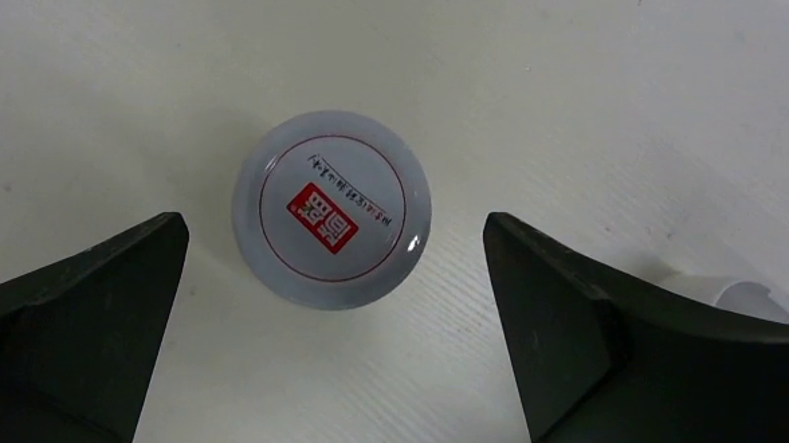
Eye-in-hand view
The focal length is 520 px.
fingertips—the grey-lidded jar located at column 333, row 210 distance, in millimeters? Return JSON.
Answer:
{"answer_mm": 10}
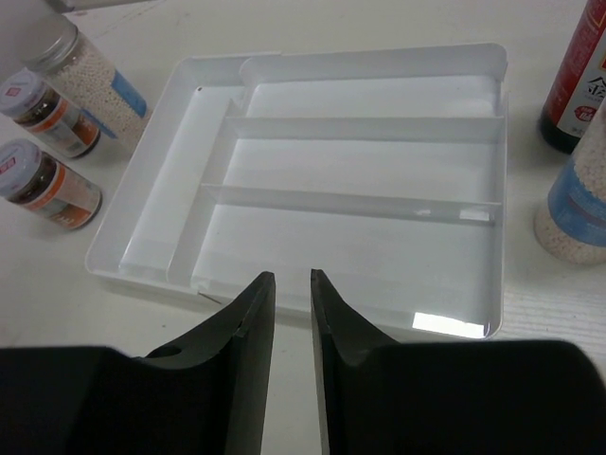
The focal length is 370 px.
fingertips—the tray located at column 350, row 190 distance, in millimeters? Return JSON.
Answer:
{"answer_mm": 212}
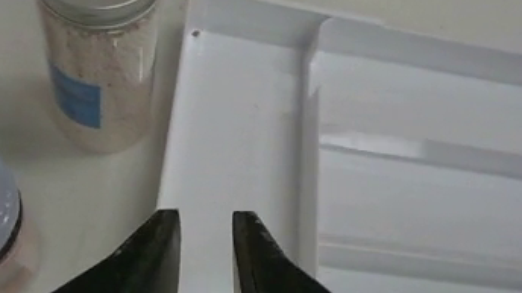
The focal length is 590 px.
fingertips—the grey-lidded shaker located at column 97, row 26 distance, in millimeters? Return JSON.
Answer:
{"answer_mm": 140}
